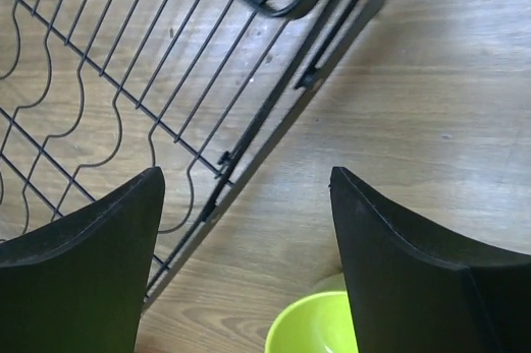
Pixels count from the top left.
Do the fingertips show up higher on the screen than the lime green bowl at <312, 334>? Yes.
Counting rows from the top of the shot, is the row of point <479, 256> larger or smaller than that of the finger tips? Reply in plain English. The row number is larger for point <479, 256>.
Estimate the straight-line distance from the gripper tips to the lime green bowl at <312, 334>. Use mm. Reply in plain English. The lime green bowl at <312, 334> sits 167 mm from the gripper's fingertips.
